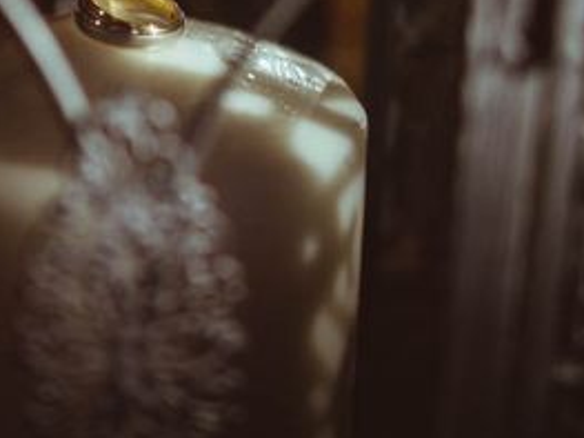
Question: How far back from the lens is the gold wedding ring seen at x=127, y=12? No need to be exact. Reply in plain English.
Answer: Looks like 0.40 m.

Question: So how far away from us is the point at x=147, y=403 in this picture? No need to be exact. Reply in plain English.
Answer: Looks like 0.36 m.

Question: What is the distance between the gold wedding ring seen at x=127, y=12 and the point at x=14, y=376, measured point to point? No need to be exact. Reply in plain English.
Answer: 0.07 m

